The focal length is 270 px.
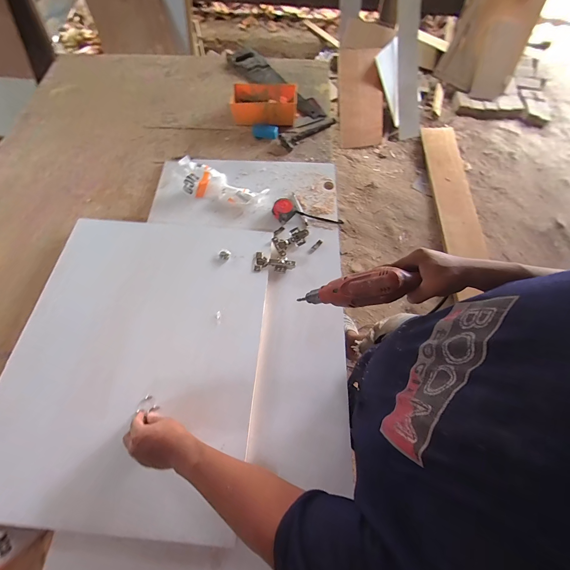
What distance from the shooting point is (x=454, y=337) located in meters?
0.33

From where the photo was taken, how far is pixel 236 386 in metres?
0.61

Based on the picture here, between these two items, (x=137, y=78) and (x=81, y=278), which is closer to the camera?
(x=81, y=278)

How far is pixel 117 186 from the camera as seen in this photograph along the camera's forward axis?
927 mm

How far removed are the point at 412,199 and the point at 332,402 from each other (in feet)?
6.24

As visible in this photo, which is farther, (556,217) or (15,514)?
(556,217)

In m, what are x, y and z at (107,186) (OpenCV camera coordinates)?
(-0.611, -0.339, 0.925)

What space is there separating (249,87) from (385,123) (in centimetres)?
167.2

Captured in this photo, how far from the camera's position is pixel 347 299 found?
506mm

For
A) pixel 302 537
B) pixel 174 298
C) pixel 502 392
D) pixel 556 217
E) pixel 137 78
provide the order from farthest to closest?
pixel 556 217 > pixel 137 78 > pixel 174 298 > pixel 302 537 > pixel 502 392

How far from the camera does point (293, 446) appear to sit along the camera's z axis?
563 mm

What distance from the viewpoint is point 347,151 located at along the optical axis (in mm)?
2176

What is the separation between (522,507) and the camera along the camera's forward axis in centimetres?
17.5

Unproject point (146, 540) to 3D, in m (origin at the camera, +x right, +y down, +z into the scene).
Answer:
(-0.259, 0.475, 0.502)

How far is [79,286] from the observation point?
0.69m

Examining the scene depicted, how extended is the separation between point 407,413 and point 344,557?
151mm

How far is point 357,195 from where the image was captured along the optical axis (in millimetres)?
2038

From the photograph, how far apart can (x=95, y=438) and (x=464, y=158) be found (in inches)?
111.63

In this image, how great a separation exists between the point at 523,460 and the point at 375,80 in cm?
252.1

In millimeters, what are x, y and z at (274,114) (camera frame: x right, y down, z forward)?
(-39, -645, 1018)

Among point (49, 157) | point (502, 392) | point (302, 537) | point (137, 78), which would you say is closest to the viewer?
point (502, 392)

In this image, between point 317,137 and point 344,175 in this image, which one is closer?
point 317,137

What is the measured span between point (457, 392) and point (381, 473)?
123 mm
